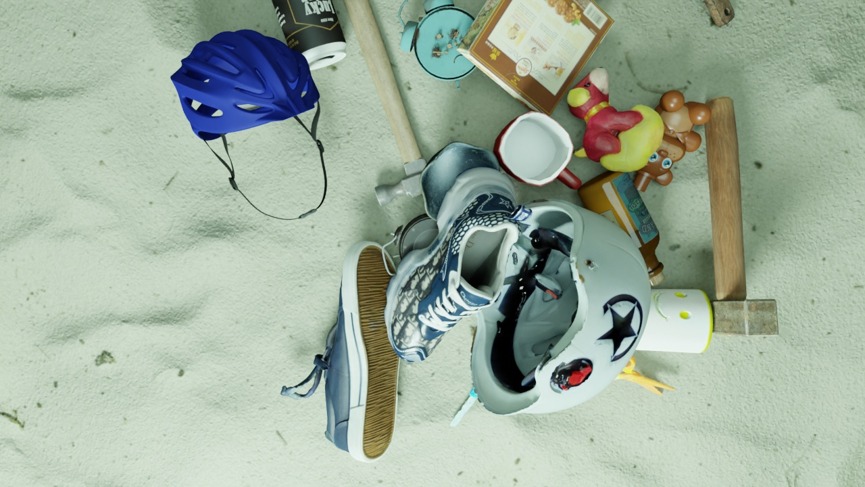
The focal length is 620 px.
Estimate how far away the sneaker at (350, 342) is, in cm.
83.7
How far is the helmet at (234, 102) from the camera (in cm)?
76.3
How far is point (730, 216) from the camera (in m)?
0.763
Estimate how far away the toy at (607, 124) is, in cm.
77.3
